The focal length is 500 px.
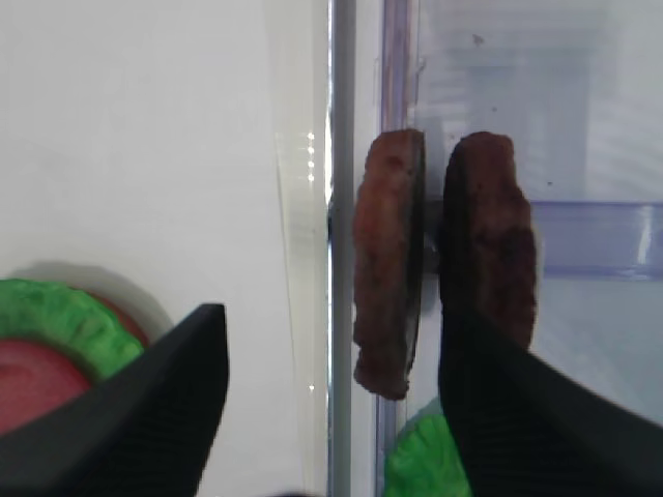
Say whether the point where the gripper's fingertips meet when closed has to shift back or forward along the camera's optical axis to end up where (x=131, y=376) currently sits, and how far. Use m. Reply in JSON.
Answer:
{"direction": "back", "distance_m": 0.038}

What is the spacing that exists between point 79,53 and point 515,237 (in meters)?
0.201

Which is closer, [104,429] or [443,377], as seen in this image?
[104,429]

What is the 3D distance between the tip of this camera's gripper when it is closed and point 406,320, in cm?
3.6

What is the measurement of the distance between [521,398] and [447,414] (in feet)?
0.137

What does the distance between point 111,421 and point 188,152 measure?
0.176 metres

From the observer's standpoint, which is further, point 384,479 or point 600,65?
point 384,479

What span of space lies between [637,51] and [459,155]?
0.103 meters

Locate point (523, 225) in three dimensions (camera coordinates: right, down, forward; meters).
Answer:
(0.051, -0.002, 0.136)

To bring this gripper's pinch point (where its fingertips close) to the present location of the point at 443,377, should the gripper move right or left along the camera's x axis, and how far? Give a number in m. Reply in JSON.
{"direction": "right", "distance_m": 0.026}

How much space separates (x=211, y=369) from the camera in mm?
107

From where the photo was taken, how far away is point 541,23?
20.9 cm

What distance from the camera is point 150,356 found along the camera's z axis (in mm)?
92

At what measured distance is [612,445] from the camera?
0.063m

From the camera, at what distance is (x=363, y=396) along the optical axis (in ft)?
0.813

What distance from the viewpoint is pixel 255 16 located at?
21.7 cm

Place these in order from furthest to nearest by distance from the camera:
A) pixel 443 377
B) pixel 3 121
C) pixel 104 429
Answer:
pixel 3 121 > pixel 443 377 > pixel 104 429

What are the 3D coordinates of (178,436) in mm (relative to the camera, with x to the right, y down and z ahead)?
(-27, 36, 89)

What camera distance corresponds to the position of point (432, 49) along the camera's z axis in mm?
215

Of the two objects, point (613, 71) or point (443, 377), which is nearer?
point (443, 377)

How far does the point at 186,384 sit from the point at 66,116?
0.608ft

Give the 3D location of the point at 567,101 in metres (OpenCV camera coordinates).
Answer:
(0.098, -0.055, 0.214)

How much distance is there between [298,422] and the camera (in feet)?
0.828

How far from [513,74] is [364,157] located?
0.234 ft

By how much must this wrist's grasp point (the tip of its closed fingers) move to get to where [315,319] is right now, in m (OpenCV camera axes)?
(-0.009, 0.016, 0.119)

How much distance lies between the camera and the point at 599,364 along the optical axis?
23.6 centimetres

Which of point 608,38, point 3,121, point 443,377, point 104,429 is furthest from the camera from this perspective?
point 3,121
